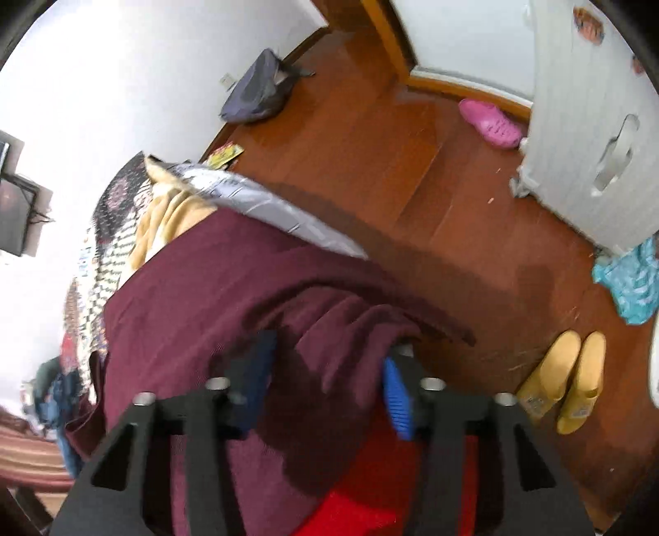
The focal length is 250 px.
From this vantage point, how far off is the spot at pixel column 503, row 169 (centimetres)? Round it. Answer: around 54 centimetres
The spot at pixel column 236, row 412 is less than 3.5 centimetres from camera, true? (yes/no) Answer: no
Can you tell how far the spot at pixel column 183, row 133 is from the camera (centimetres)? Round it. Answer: around 114 centimetres
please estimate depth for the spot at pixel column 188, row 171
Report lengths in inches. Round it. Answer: around 21 inches
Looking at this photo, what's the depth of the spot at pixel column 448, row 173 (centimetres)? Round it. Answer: around 62 centimetres
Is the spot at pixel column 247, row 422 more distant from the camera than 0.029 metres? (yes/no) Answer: yes
